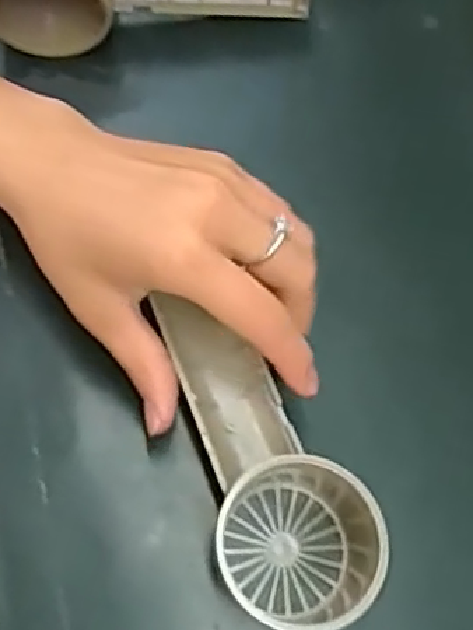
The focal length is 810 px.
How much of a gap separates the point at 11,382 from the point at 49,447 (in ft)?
0.106

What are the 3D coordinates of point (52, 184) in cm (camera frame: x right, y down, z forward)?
(-6.8, -4.8, 29.0)

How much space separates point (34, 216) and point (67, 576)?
145 mm

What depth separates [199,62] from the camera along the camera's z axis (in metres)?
0.406

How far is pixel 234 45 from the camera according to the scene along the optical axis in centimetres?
40.9

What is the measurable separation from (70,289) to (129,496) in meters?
0.094

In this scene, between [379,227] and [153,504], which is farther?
[379,227]

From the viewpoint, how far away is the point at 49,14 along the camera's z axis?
0.374 m

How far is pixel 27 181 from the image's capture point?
29.7 centimetres

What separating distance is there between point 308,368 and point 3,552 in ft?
0.471

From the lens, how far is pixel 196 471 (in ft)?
1.101

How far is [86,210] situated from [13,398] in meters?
0.099

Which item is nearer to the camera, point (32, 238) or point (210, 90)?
point (32, 238)

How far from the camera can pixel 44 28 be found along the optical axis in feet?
1.237

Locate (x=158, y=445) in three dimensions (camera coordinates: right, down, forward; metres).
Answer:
(-0.033, 0.054, 0.335)

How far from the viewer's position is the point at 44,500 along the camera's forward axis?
1.080ft

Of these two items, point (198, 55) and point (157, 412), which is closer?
point (157, 412)

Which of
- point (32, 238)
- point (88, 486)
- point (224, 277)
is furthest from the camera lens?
point (88, 486)

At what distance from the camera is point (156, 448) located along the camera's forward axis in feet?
1.102

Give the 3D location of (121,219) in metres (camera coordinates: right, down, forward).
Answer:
(-0.041, -0.034, 0.277)

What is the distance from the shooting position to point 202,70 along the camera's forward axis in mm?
404

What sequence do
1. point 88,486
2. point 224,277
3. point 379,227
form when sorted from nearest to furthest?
point 224,277 < point 88,486 < point 379,227

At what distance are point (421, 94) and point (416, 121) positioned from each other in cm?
1.6
